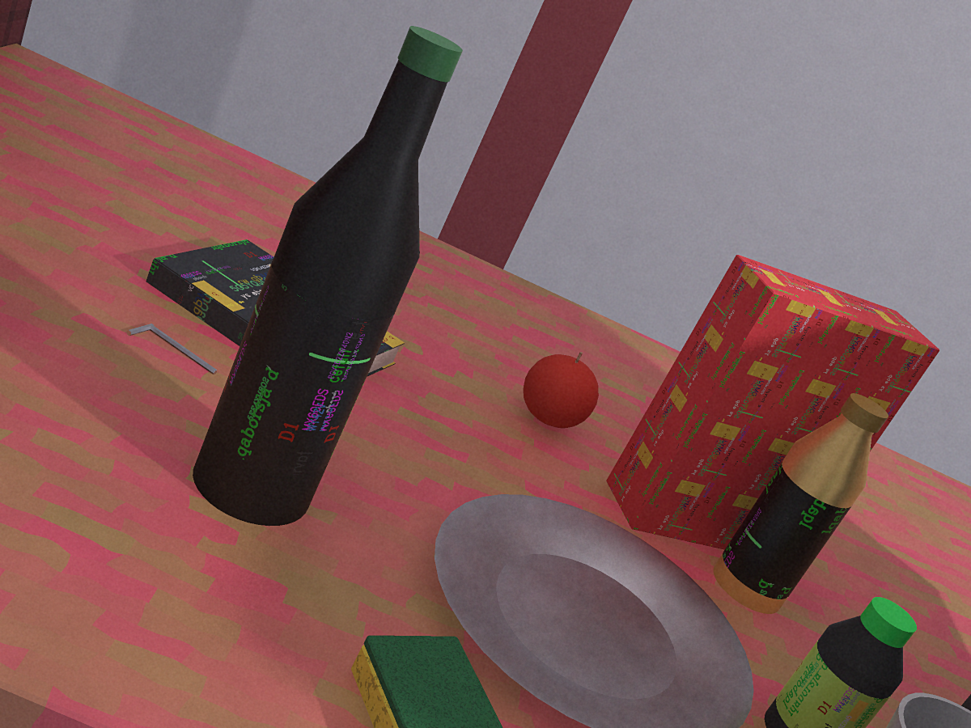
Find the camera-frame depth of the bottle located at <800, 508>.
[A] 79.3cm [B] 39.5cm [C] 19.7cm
[A]
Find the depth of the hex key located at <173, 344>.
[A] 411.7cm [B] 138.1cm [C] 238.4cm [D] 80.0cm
[D]
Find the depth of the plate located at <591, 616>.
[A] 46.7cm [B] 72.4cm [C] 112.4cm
[B]
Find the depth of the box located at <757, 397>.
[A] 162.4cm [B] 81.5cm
[B]
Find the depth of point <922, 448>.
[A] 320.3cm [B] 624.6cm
[A]
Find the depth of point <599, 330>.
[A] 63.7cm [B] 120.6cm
[B]
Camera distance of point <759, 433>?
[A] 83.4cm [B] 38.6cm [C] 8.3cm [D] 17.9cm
[A]
